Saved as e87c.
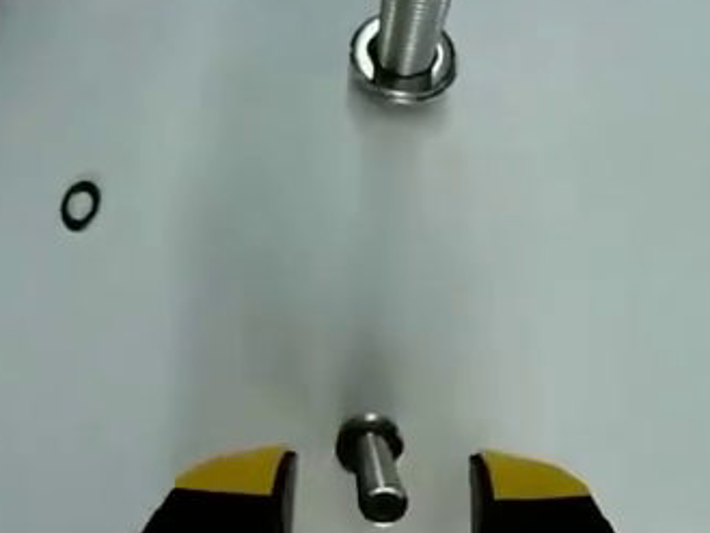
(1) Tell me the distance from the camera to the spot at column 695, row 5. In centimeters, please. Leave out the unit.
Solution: 16.9
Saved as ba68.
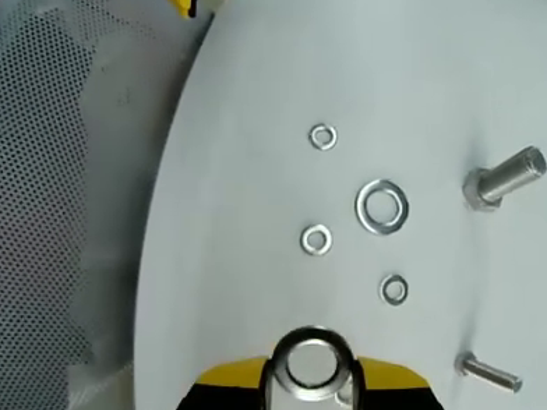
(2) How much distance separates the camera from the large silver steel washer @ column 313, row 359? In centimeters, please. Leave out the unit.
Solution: 15.9
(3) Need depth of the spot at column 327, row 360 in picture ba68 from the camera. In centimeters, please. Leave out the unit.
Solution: 15.8
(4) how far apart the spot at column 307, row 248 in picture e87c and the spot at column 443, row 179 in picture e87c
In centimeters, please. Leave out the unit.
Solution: 5.0
